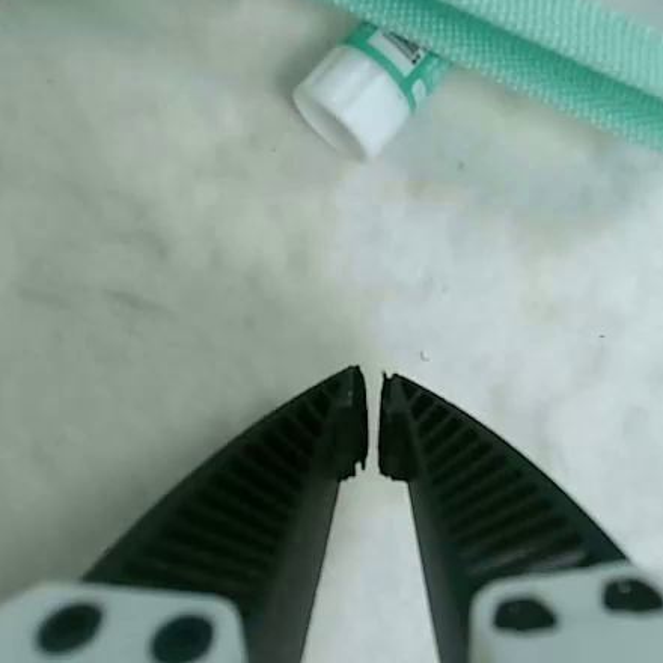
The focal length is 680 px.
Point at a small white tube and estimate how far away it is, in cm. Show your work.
Pixel: (365, 85)
Edges: (328, 53), (408, 119)
Size in pixels = √((408 - 328)² + (119 - 53)²) = 104 px
True size ≈ 2.0 cm
Depth = focal length · true size / size in pixels = 680 · 2.0 / 104 = 13.1 cm
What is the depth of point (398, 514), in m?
0.145
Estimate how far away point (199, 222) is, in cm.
14.4
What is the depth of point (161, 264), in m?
0.143
